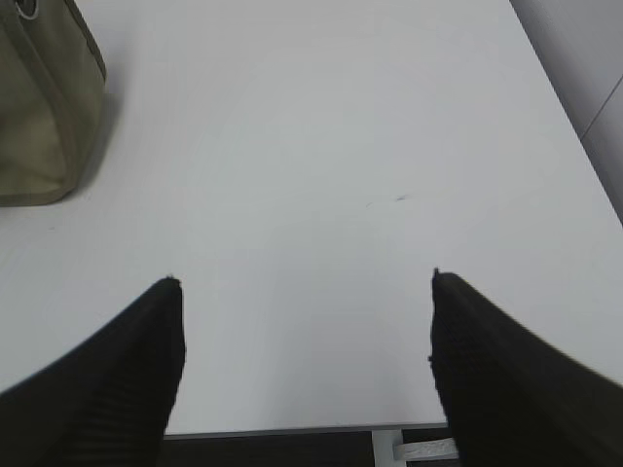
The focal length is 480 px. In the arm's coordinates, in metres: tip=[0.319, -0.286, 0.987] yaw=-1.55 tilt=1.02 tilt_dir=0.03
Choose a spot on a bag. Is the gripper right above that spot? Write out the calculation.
Bag: at (53, 70)
Spot straight below the gripper: (310, 452)
Offset right in the picture ≈ -0.199 m
Offset up in the picture ≈ 0.263 m
Picture right, in the arm's axes = (cos(yaw), sin(yaw)) = (cos(-1.55), sin(-1.55)) = (0.021, -1.000)
Picture up, in the arm's axes = (-sin(yaw), cos(yaw)) = (1.000, 0.021)
Move = offset right × picture right + offset up × picture up = -0.199 × (0.021, -1.000) + 0.263 × (1.000, 0.021) = (0.259, 0.205) m
New position = tip + move = (0.319, -0.286) + (0.259, 0.205) = (0.578, -0.081) m
Length of the move = √(0.259² + 0.205²) = 0.330 m
Lined up (within 0.02 m)? 0.330 ≥ 0.02, so no
